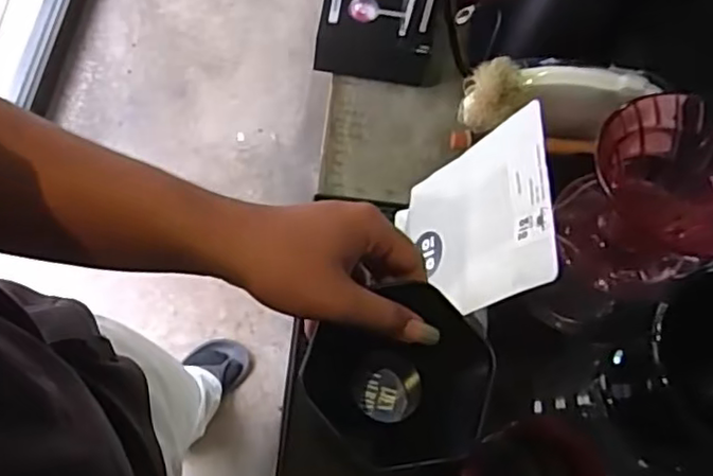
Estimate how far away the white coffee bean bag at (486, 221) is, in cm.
48.9
